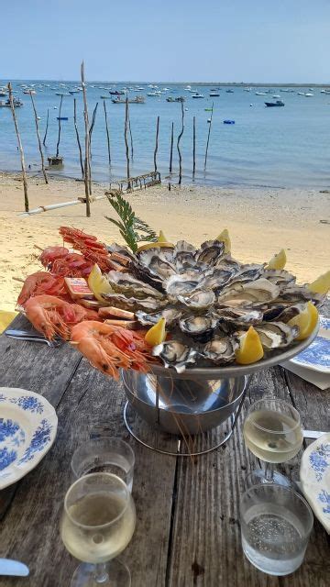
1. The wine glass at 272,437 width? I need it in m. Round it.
Around 0.08 meters across.
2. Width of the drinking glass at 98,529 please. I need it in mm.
Just about 81 millimeters.
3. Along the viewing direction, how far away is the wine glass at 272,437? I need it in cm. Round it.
That's 80 centimeters.
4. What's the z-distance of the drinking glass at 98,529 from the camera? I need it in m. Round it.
It's 0.64 meters away.
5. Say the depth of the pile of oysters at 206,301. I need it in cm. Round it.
Looks like 85 centimeters.
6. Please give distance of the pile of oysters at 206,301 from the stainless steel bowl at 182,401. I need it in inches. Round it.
6 inches
